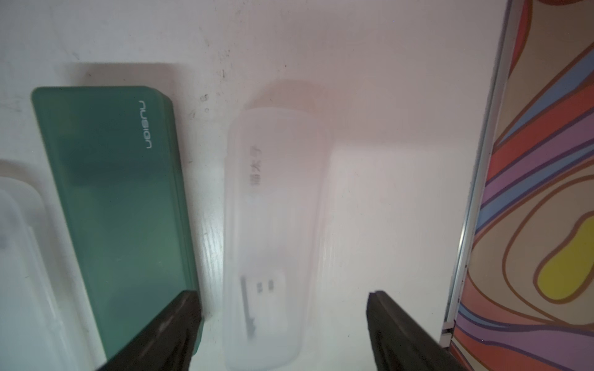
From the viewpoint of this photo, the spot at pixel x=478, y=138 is 206 millimeters away.
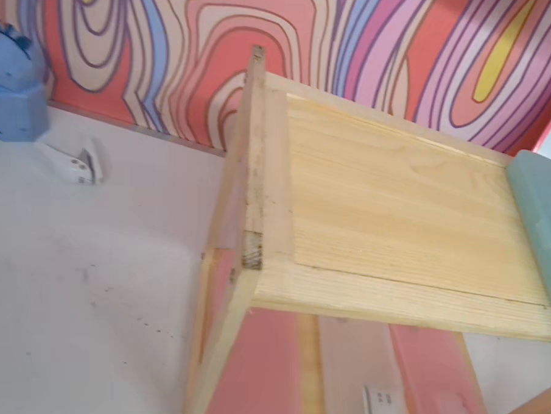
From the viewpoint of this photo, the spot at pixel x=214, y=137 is 599 millimeters away.
